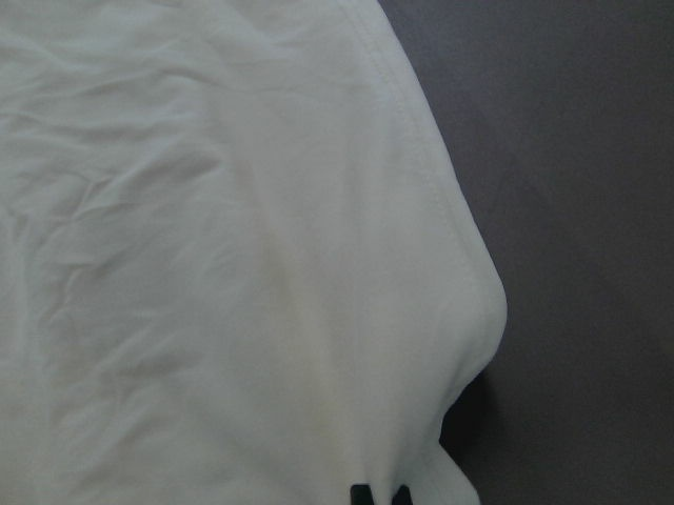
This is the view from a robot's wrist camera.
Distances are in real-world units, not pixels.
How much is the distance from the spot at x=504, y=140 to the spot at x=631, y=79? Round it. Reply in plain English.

The direct distance between the spot at x=504, y=140 and the spot at x=631, y=79 works out to 7 centimetres.

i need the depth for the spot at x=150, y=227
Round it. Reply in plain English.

Relative to the camera, the spot at x=150, y=227 sits at a depth of 26 centimetres.

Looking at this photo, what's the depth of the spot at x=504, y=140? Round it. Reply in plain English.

The spot at x=504, y=140 appears at a camera distance of 25 centimetres.

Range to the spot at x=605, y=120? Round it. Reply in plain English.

The z-distance from the camera to the spot at x=605, y=120 is 24 centimetres.

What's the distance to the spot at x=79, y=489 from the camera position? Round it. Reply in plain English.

Measured from the camera, the spot at x=79, y=489 is 22 centimetres away.

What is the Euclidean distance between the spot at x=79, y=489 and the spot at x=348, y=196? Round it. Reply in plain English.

A straight line from the spot at x=79, y=489 to the spot at x=348, y=196 would be 19 centimetres long.

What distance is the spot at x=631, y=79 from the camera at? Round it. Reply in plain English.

The estimated depth of the spot at x=631, y=79 from the camera is 24 centimetres.

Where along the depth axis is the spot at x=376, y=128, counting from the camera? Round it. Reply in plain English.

Looking through the camera, the spot at x=376, y=128 is about 25 centimetres away.

